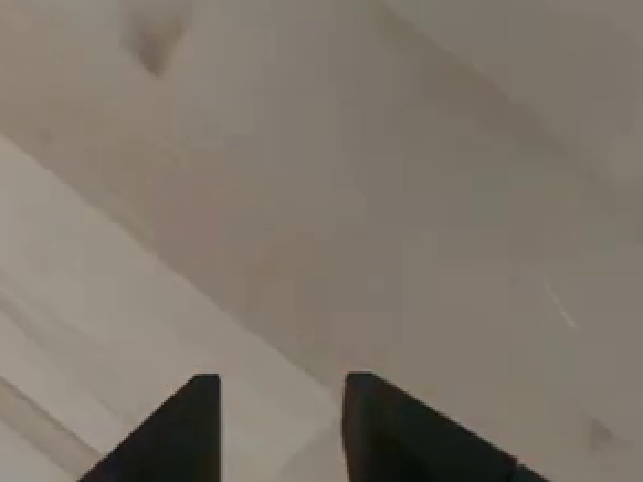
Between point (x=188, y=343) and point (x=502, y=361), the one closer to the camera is point (x=502, y=361).
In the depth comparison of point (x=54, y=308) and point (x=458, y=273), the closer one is point (x=458, y=273).
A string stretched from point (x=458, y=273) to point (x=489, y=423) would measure 2 in.
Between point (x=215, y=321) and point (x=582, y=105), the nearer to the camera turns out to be point (x=582, y=105).
